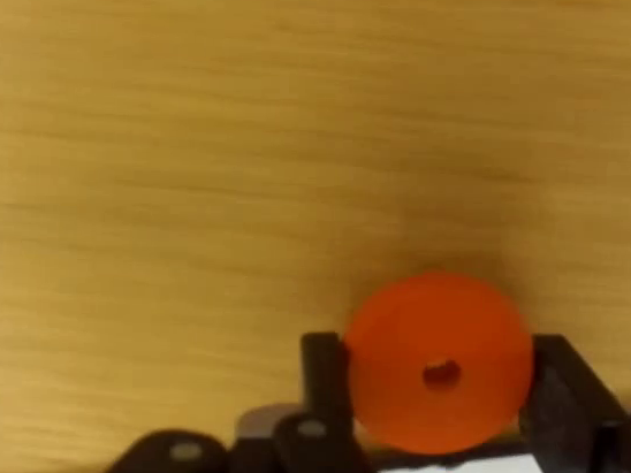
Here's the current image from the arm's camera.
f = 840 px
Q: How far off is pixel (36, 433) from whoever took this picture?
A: about 19.9 centimetres
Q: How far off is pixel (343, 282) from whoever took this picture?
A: about 18.2 centimetres
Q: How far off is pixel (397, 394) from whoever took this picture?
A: about 16.0 centimetres
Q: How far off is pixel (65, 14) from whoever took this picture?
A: about 16.4 centimetres
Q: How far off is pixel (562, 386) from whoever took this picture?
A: about 14.7 centimetres
